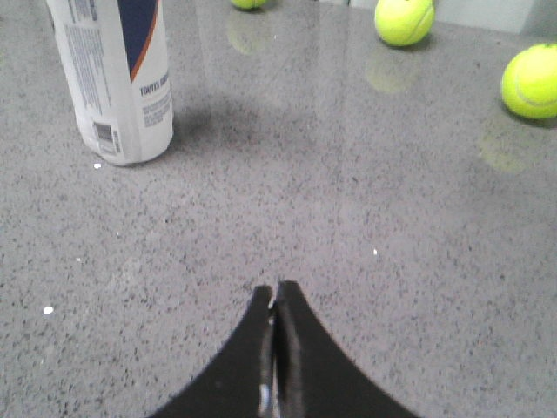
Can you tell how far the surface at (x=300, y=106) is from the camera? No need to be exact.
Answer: Approximately 425 millimeters
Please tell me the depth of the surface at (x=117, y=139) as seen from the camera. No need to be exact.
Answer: Approximately 332 millimeters
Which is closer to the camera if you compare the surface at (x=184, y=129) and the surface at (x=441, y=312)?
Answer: The surface at (x=441, y=312)
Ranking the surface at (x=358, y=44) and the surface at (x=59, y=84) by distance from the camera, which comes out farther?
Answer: The surface at (x=358, y=44)
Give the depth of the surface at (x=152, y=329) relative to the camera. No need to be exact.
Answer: Approximately 251 millimeters
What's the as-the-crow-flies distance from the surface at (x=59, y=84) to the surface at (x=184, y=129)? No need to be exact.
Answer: Approximately 155 millimeters
